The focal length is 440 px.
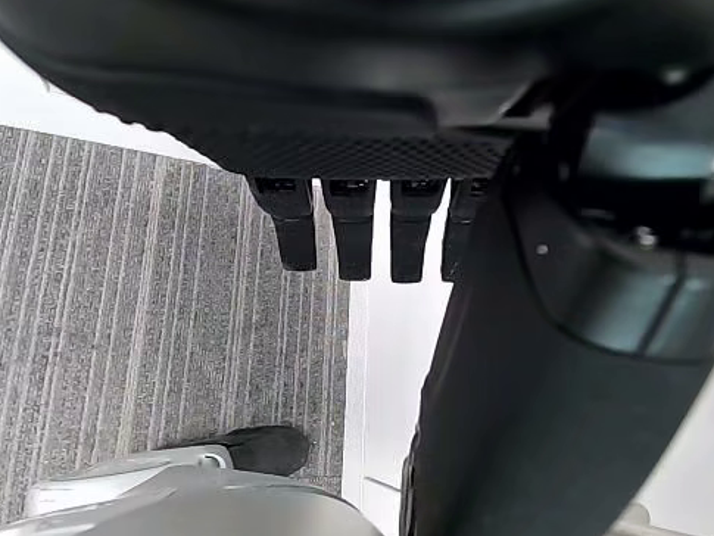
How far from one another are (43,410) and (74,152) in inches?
12.91

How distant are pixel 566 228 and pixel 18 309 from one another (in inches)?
26.34

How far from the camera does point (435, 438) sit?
0.060m

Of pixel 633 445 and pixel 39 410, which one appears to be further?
pixel 39 410

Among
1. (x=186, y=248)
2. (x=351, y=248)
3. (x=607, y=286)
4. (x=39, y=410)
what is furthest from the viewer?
(x=186, y=248)

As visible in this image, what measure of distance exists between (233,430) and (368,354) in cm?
20.5

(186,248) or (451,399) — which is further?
(186,248)

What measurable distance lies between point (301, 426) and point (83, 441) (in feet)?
0.838

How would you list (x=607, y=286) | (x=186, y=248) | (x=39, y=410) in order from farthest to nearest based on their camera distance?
1. (x=186, y=248)
2. (x=39, y=410)
3. (x=607, y=286)

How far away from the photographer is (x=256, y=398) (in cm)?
59.0

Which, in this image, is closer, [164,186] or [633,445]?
[633,445]

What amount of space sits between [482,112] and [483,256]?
0.018 metres

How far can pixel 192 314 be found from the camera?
0.601 meters

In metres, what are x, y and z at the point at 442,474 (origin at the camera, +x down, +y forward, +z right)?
(0.030, 0.061, 0.012)

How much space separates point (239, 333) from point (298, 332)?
0.080 m

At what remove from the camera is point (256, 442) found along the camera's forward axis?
1.819ft

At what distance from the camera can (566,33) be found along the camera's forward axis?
0.144 ft

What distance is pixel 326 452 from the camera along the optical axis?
1.940 ft

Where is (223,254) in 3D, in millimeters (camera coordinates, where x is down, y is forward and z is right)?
(-18, 633, -186)

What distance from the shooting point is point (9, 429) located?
0.512 m

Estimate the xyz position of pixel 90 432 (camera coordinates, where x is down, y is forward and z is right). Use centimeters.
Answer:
(19.7, 53.4, -31.7)

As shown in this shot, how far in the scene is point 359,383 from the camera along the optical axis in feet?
1.992

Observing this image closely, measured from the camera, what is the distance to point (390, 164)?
0.081 metres
